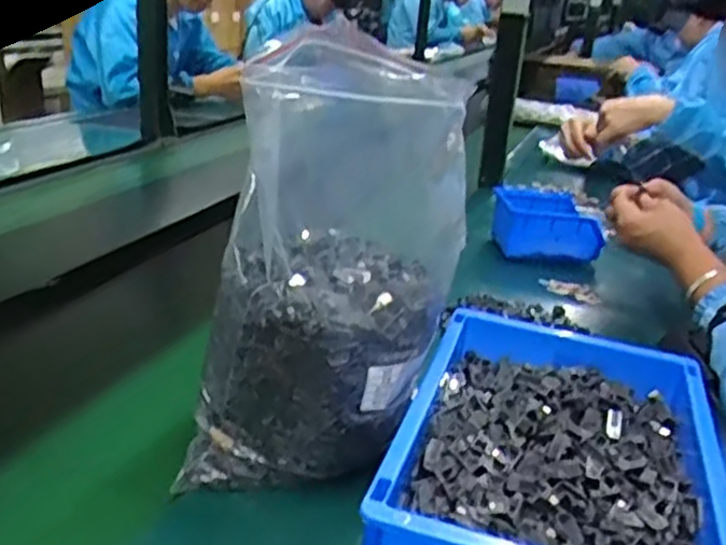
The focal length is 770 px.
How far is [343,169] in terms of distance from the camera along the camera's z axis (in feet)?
1.991

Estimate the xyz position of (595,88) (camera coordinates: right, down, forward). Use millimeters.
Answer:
(814, -644, 2696)

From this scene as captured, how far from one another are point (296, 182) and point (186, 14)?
1773 mm

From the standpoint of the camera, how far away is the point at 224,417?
1.749ft

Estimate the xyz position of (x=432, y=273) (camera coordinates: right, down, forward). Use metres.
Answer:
(0.053, 0.000, 0.583)

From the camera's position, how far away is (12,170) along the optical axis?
126.5cm

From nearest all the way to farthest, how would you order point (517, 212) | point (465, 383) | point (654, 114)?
1. point (465, 383)
2. point (517, 212)
3. point (654, 114)

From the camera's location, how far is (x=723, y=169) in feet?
4.091

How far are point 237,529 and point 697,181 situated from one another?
1.115m

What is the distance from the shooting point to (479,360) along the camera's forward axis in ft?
2.214

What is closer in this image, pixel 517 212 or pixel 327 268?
pixel 327 268

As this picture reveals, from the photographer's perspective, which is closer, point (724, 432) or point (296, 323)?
point (296, 323)

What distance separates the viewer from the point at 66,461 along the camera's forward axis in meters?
0.560

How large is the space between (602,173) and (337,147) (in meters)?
1.042

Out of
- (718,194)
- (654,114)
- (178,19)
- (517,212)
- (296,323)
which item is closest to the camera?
(296,323)

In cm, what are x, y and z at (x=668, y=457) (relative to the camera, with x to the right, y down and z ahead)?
(22.3, 13.5, 56.1)

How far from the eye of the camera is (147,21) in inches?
57.80

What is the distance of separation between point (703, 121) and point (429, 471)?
930 mm

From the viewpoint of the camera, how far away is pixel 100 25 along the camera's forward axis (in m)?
2.088

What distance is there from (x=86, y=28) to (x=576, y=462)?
205.9 cm

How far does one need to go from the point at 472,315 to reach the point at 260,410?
0.805 feet

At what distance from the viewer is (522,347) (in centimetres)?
68.1

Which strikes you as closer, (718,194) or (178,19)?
(718,194)
